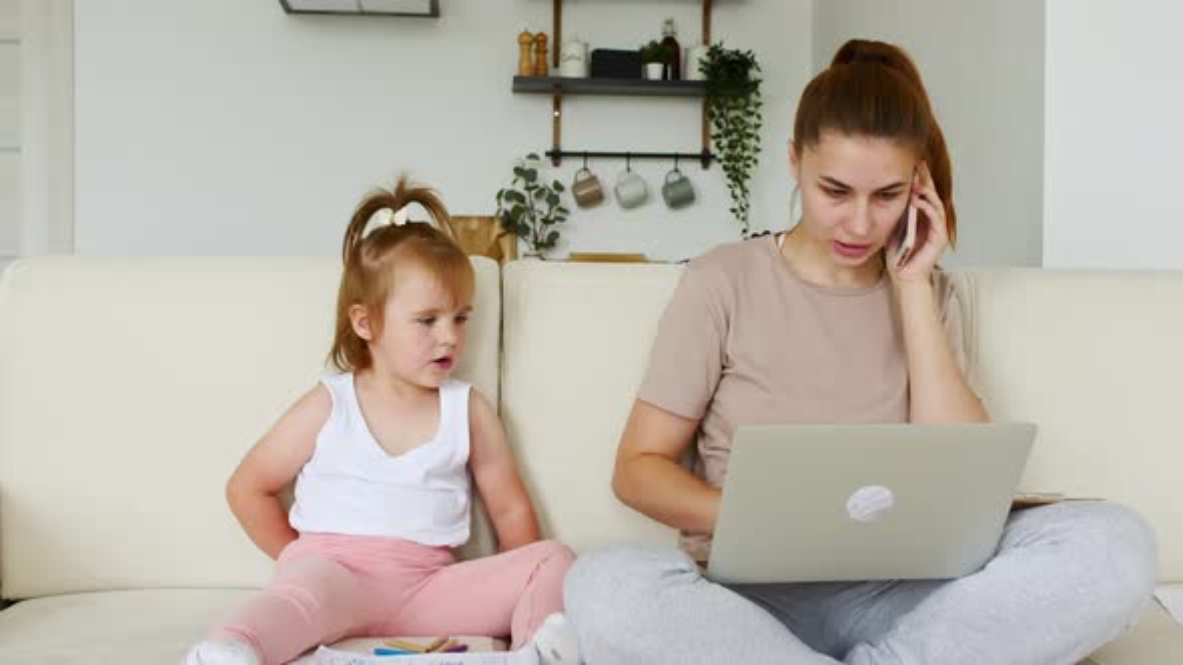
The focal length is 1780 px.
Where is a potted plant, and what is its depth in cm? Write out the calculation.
Location: (734, 119)
Opposite edges: (720, 43), (744, 235)
Size in the image = √((744 - 720)² + (235 - 43)²) = 193 px
Actual size ≈ 49.6 cm
Distance from the camera = focal length × actual size / size in the image = 1780 × 49.6 / 193 = 457.5 cm
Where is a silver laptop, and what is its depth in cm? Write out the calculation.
Location: (867, 499)
Opposite edges: (718, 519), (1019, 475)
Size in the image = √((1019 - 718)² + (519 - 475)²) = 304 px
Actual size ≈ 30.2 cm
Distance from the camera = focal length × actual size / size in the image = 1780 × 30.2 / 304 = 176.8 cm
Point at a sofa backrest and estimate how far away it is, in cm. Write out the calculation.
Location: (578, 387)
Opposite edges: (578, 263), (578, 549)
Size in the image = 549 - 263 = 286 px
Actual size ≈ 35.8 cm
Distance from the camera = focal length × actual size / size in the image = 1780 × 35.8 / 286 = 222.8 cm
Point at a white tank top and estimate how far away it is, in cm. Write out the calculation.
Location: (383, 477)
Opposite edges: (297, 481), (468, 471)
Size in the image = √((468 - 297)² + (481 - 471)²) = 171 px
Actual size ≈ 20.3 cm
Distance from the camera = focal length × actual size / size in the image = 1780 × 20.3 / 171 = 211.3 cm
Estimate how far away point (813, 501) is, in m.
1.76
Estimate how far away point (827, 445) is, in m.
1.72
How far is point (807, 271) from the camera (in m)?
2.18
